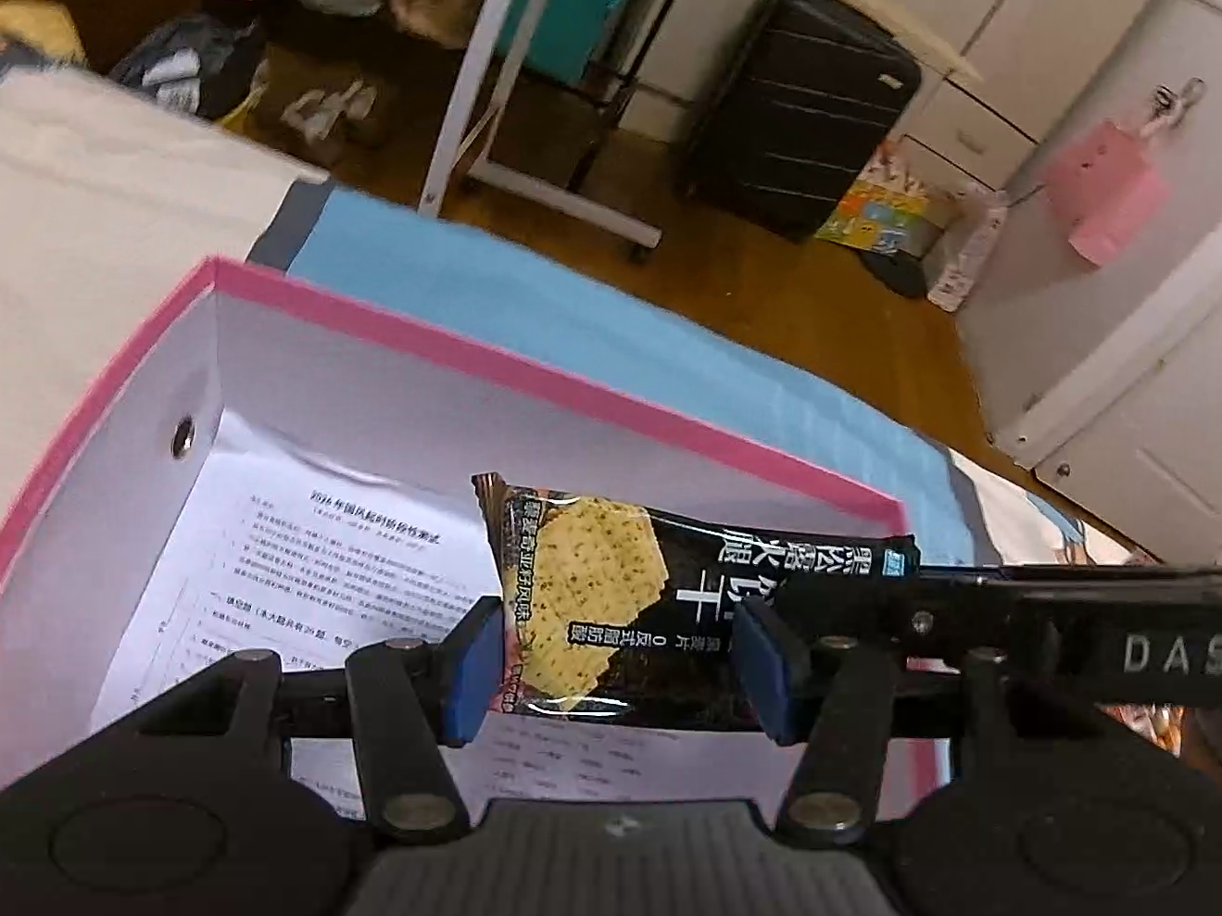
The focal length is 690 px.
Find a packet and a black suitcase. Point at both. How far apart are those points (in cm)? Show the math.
Packet: at (621, 598), depth ≈ 15.2 cm
Black suitcase: at (817, 84), depth ≈ 119.3 cm
Difference in the image plane ≈ 85.1 cm
Depth difference = 119.3 - 15.2 = 104.1 cm
Straight-line distance = √(difference in the image plane² + depth difference²) = √(85.1² + 104.1²) = 134.5 cm
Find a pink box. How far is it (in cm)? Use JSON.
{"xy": [384, 394], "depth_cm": 24.1}
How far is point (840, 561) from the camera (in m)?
0.16
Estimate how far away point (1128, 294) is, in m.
1.08
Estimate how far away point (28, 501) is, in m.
0.13
